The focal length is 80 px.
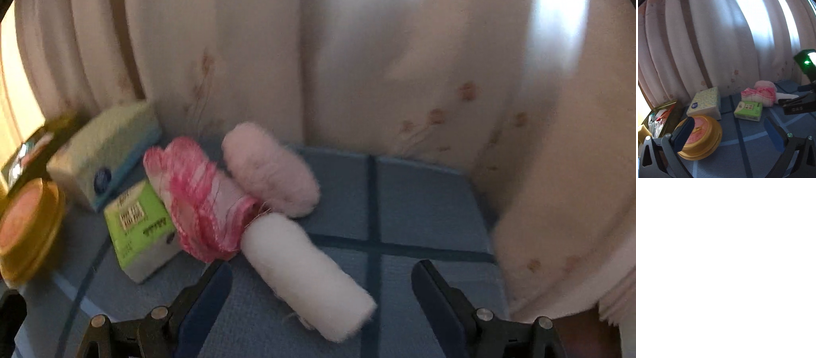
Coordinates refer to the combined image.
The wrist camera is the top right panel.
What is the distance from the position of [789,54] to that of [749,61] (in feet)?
0.654

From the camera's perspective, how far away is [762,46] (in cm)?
26.3

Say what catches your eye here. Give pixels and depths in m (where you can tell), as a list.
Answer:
- pale yellow block [641, 131]
- round gold container [702, 138]: 0.121 m

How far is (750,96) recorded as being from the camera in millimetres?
226

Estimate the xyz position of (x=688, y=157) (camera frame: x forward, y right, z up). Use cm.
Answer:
(9.9, -6.9, -11.9)

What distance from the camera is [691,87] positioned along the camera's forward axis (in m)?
0.308

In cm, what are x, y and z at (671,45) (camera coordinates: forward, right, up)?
(21.9, -19.6, 15.8)

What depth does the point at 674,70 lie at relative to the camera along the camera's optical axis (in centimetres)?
27.3

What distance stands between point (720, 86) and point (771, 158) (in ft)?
0.942

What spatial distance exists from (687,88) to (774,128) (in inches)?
12.57

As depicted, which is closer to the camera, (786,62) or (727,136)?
(727,136)

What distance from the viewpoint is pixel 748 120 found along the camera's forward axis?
0.197 meters

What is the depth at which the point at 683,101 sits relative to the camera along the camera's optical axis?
0.333 m

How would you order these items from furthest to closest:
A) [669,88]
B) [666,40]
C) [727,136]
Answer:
[669,88], [666,40], [727,136]

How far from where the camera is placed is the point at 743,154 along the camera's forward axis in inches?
4.78

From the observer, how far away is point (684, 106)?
0.337 m

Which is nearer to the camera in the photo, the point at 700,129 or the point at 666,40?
the point at 700,129

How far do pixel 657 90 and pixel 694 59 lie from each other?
231 millimetres
